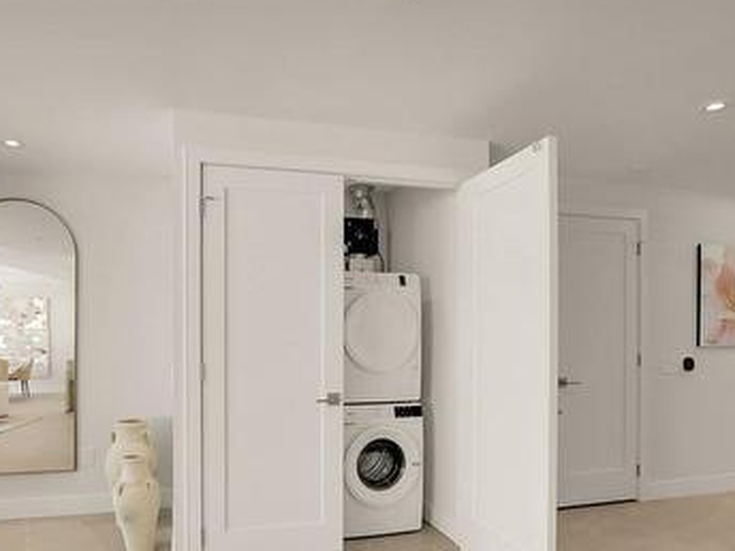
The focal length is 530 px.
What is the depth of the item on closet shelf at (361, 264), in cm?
353.5
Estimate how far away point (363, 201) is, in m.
3.658
